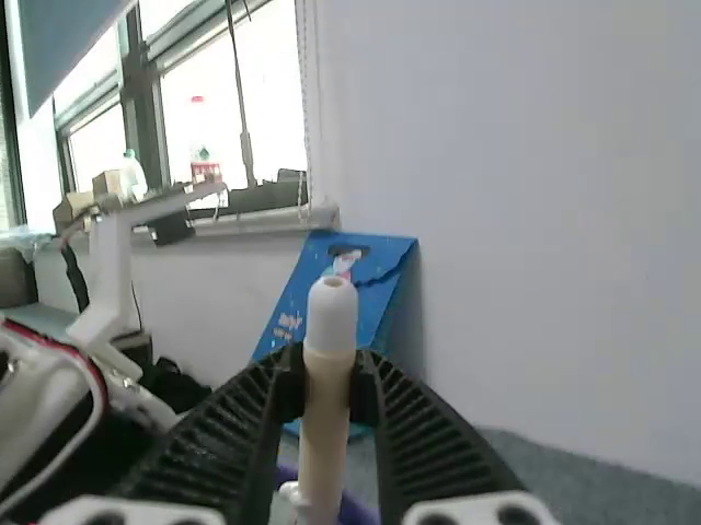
If you measured straight from the spot at pixel (555,329) to the spot at pixel (81,76) with a ruler, what would you get?
7.2 ft
Determine the additional camera distance of the spot at pixel (141,351) over the spot at pixel (24,454).
3.7 ft
Looking from the camera, how much further away is the spot at pixel (81,76) than the spot at pixel (489,113)?
5.0 ft
Tell me the distance between the camera and the spot at pixel (58,132).
7.6 ft
The spot at pixel (555,329) and the spot at pixel (168,55): which is further from the camera?
the spot at pixel (168,55)
Taking depth into account, what's the distance between the spot at pixel (141,351) and the spot at pixel (58,132)?
5.3 ft
Measure the spot at pixel (24,454) to the spot at pixel (489,113), straight line.
1.6 ft
